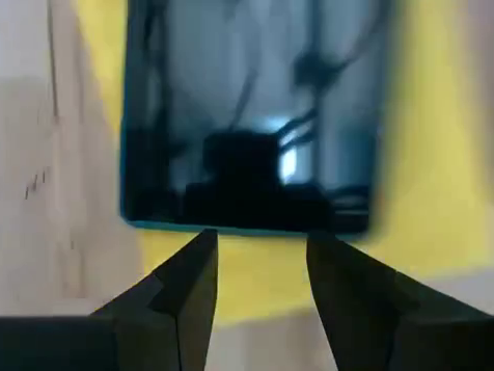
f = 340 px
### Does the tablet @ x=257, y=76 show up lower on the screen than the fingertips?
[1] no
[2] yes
[1]

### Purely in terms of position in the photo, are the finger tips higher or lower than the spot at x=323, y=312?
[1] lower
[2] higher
[2]

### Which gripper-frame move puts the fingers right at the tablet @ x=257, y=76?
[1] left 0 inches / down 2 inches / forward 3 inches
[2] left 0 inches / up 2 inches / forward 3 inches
[2]

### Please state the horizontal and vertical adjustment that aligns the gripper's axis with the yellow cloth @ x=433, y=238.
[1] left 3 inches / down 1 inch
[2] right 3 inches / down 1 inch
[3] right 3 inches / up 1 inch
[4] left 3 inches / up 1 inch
[2]

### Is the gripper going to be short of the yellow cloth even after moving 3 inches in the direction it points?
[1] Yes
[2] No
[2]

